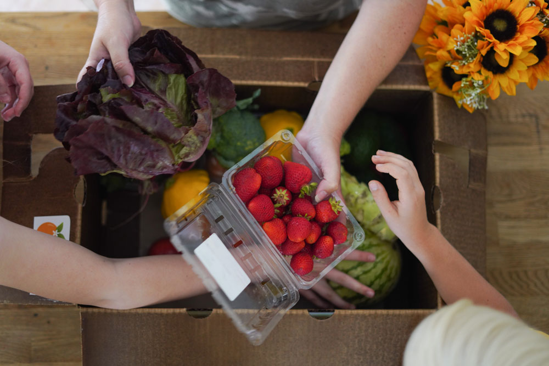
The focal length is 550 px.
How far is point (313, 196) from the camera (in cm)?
74.3
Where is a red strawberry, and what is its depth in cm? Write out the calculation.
Pixel: (246, 184)
Opposite edges: (244, 203), (249, 168)
Size in pixels = √((249 - 244)² + (203 - 168)²) = 35 px
True size ≈ 4.6 cm
Depth = focal length × true size / size in pixels = 550 × 4.6 / 35 = 72.3 cm
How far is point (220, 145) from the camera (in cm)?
82.9
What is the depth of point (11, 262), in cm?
63.8
